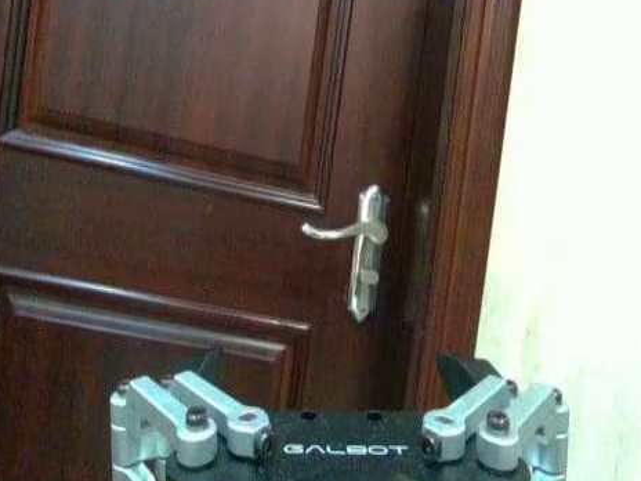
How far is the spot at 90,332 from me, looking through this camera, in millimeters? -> 623 mm
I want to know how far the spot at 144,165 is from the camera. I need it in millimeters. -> 613 mm
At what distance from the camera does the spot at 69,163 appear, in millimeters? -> 596 mm
